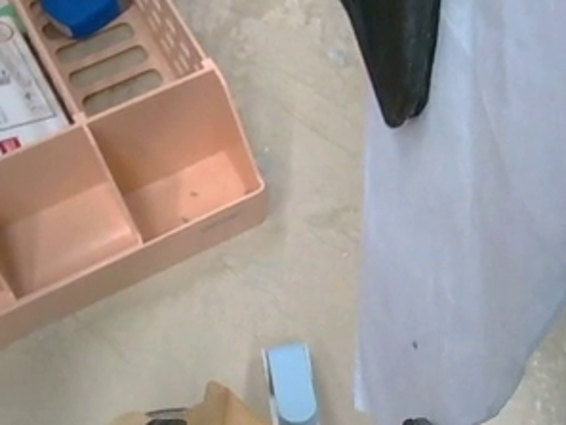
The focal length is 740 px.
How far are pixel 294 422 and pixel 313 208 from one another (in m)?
0.165

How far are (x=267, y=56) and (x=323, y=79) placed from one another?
0.045 meters

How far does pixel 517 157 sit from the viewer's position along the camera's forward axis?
12.6 cm

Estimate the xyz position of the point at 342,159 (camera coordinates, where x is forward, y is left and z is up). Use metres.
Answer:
(0.526, -0.042, 0.036)

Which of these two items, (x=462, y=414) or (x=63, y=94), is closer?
(x=462, y=414)

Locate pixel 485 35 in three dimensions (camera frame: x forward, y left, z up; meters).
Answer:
(0.129, -0.035, 0.030)

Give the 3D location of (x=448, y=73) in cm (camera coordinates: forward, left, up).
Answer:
(13.9, -3.0, 2.5)

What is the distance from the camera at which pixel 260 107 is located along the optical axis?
0.544m

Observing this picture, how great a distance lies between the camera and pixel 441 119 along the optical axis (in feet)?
0.466

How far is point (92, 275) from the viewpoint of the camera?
1.461 ft

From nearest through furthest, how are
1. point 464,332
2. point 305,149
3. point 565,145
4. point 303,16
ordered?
point 565,145
point 464,332
point 305,149
point 303,16

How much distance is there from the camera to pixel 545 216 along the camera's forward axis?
12.3 centimetres

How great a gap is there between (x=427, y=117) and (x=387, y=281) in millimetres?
37

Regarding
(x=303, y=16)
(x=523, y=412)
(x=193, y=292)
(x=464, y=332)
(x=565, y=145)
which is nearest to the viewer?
(x=565, y=145)

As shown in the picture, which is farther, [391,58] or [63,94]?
[63,94]

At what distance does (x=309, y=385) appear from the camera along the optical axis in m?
0.405

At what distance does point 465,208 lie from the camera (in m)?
0.138

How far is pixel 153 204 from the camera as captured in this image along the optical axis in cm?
50.5

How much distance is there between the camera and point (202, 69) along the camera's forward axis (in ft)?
1.476

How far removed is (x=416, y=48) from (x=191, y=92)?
1.078ft

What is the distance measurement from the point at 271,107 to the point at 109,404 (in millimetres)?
235

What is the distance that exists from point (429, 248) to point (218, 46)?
1.462 ft
